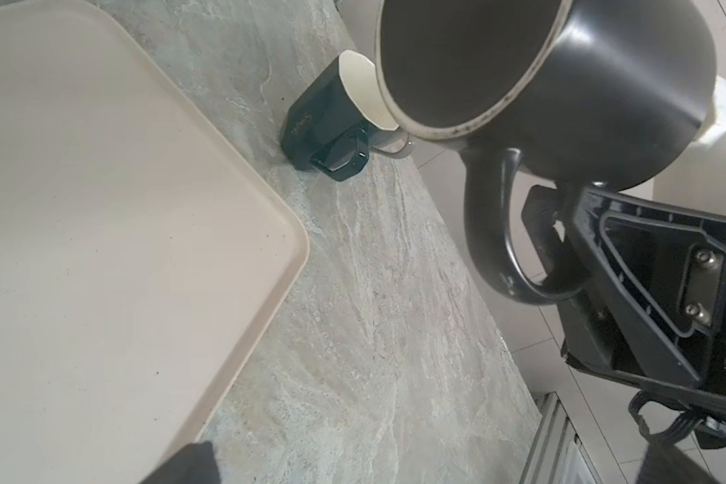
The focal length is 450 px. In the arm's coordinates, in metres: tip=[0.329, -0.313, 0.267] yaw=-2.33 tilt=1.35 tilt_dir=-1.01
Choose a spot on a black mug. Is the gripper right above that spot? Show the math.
Black mug: pixel (547, 55)
Going straight down, the gripper lands: below the picture
Gap right in the picture ≈ -0.020 m
Gap up in the picture ≈ 0.066 m
Picture right, in the arm's axes = (cos(yaw), sin(yaw)) = (cos(-2.33), sin(-2.33)) = (-0.688, -0.725)
Picture up, in the arm's axes = (-sin(yaw), cos(yaw)) = (0.725, -0.688)
Move = gap right * picture right + gap up * picture up = -0.020 * (-0.688, -0.725) + 0.066 * (0.725, -0.688) = (0.062, -0.031) m
Target = tip + move = (0.329, -0.313) + (0.062, -0.031) = (0.391, -0.344) m
Length of the move = sqrt(0.062^2 + (-0.031)^2) = 0.069 m
Lined up (within 0.02 m)? 0.069 >= 0.02, so no
